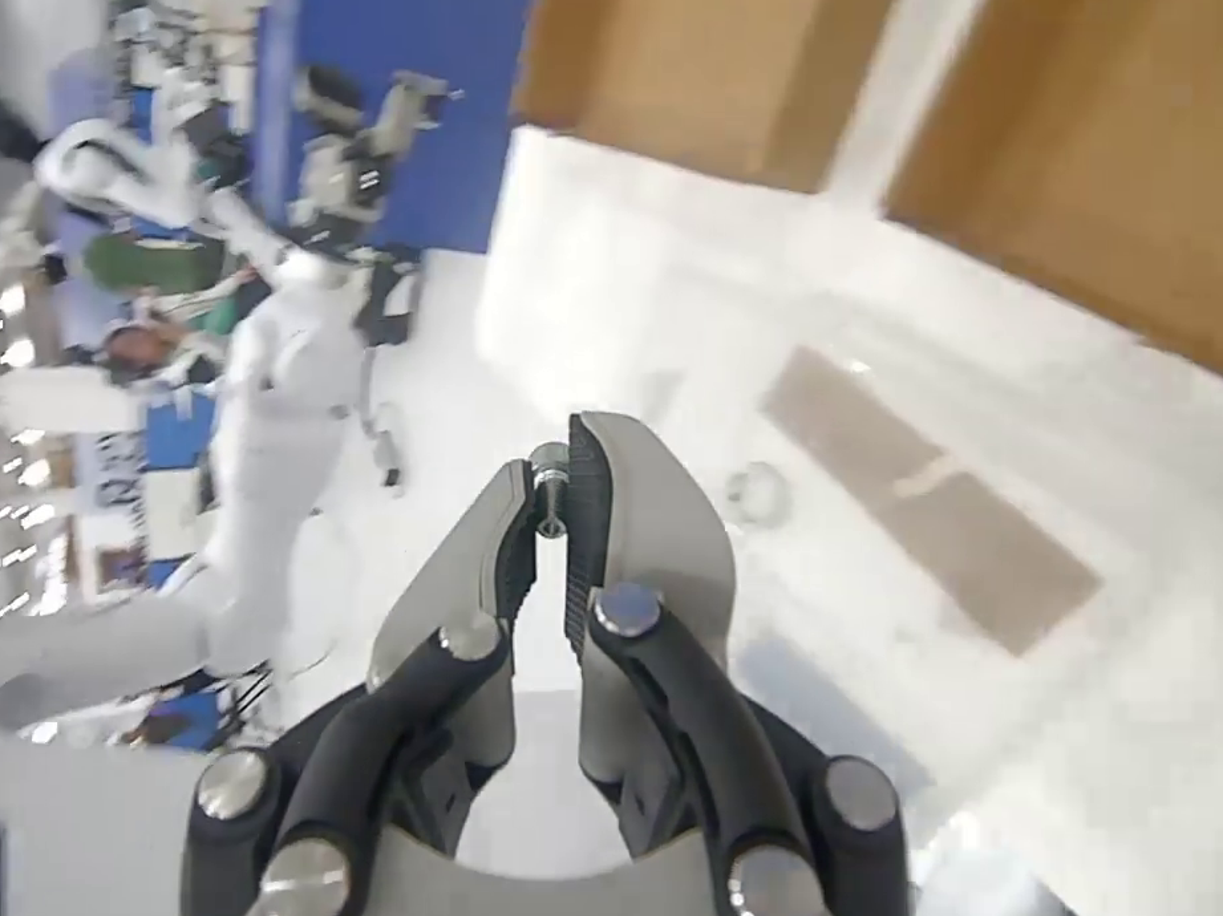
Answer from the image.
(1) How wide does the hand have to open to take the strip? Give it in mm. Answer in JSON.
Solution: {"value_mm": 58}
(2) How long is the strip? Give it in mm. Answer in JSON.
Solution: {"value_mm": 209}
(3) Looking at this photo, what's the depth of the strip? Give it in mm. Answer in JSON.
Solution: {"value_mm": 371}
